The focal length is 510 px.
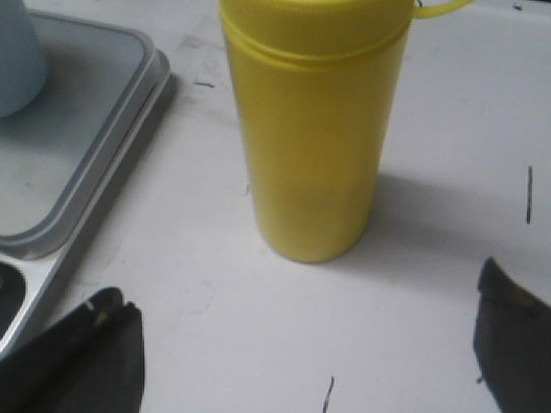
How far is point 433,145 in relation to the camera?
30.7 centimetres

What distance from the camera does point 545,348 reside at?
0.086 meters

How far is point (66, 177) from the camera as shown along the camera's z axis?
263 millimetres

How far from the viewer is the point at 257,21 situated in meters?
0.144

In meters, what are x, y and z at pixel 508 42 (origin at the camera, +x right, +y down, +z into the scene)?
(0.161, -0.113, 0.346)

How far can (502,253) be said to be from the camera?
0.270 metres

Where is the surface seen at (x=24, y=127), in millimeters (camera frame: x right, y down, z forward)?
(-133, -42, 279)

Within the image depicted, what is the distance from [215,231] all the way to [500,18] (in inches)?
10.01

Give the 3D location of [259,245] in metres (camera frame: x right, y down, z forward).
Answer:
(-0.008, 0.021, 0.280)

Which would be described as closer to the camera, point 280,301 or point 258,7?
point 258,7

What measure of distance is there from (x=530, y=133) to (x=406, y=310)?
141 mm

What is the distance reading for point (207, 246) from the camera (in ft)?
0.920

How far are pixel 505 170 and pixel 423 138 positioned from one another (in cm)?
5.0

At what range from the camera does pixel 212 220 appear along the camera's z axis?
0.946ft

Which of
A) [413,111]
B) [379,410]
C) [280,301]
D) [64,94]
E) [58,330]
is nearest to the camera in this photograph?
[58,330]

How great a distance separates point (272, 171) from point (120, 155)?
0.387 ft

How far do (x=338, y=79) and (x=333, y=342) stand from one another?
14.2cm

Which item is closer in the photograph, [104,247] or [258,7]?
[258,7]

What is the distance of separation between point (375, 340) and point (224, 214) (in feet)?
0.344

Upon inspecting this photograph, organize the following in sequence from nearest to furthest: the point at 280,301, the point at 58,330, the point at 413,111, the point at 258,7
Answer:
the point at 58,330
the point at 258,7
the point at 280,301
the point at 413,111

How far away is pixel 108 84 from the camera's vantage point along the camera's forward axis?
0.959 feet

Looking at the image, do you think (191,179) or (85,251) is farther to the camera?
(191,179)

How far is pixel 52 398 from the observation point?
3.29 inches
